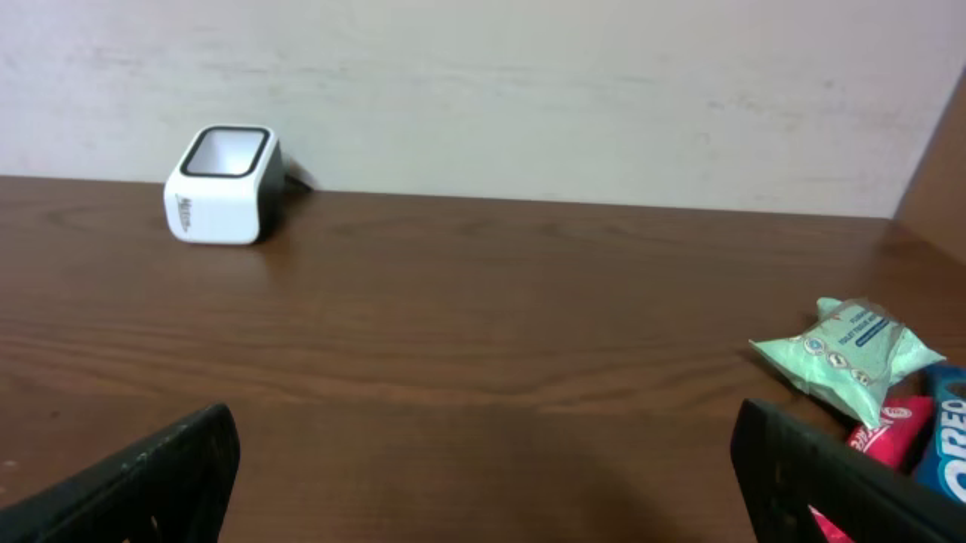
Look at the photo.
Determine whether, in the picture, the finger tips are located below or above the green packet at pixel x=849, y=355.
below
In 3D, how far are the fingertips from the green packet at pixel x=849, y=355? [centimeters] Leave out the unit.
34.8
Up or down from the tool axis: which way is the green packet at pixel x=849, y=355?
down
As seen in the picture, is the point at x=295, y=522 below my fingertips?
yes
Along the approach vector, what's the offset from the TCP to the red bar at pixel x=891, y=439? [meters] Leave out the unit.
0.157
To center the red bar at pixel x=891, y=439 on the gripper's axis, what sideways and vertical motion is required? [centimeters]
25.2 right and 14.7 down
